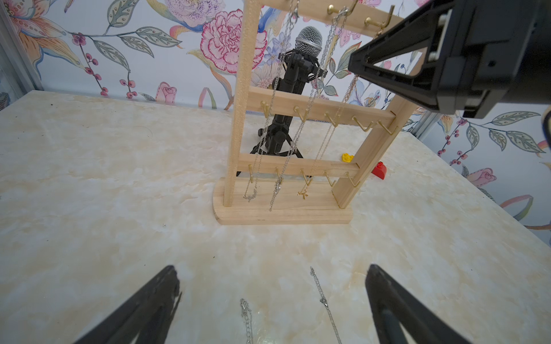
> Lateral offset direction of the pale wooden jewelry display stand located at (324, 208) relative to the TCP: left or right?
right
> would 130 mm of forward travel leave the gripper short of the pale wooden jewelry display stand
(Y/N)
Y
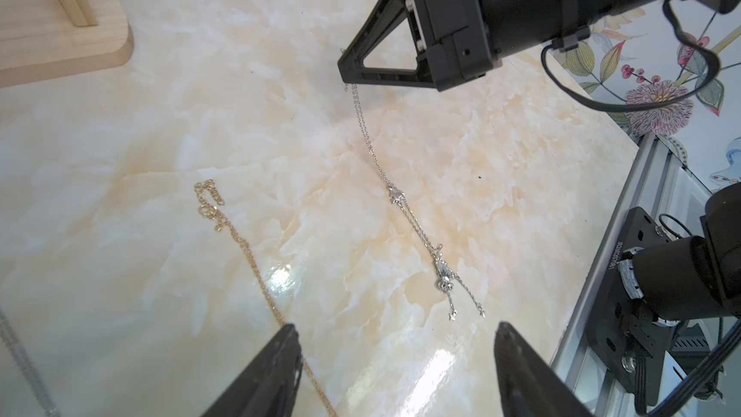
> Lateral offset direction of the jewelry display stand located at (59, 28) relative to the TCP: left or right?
left
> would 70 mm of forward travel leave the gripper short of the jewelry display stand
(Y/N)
Y
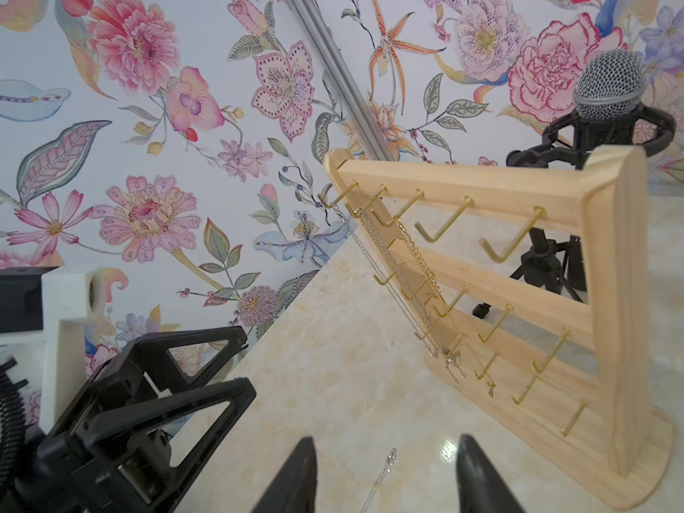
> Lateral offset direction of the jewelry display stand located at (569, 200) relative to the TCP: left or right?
right
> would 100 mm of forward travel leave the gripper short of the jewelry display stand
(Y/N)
N
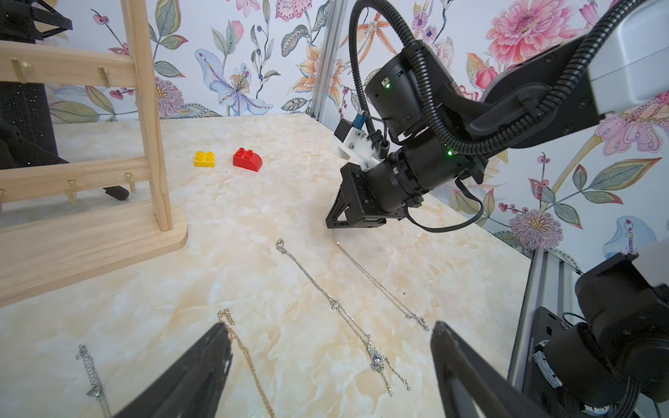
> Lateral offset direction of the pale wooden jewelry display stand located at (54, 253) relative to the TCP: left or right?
left
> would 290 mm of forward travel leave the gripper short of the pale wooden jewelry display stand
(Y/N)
N
